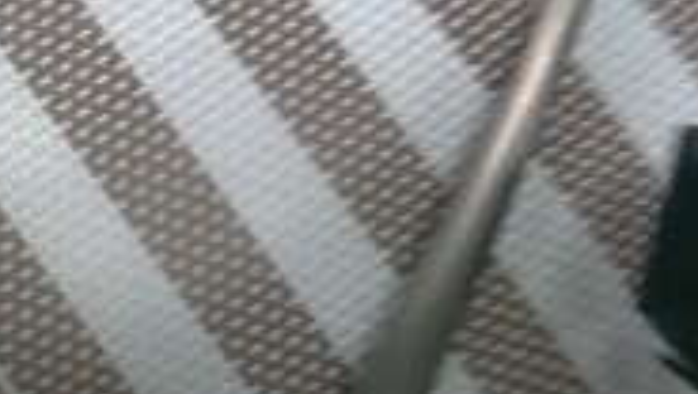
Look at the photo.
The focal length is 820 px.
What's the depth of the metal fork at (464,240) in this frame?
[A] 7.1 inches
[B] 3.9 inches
B

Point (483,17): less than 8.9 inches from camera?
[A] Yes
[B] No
A

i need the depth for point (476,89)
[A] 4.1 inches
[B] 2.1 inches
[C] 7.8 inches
A

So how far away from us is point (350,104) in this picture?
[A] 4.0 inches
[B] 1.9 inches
A

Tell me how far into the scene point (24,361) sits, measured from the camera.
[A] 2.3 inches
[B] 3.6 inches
B

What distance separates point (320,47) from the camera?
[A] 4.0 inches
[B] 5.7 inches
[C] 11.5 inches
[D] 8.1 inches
A

